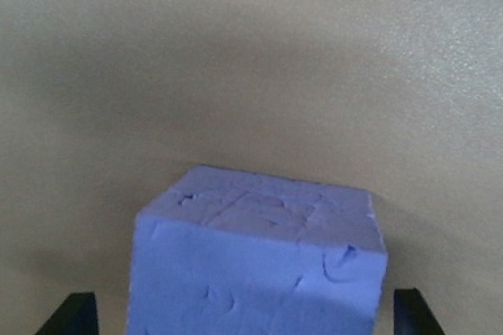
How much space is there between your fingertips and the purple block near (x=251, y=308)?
4.1 cm
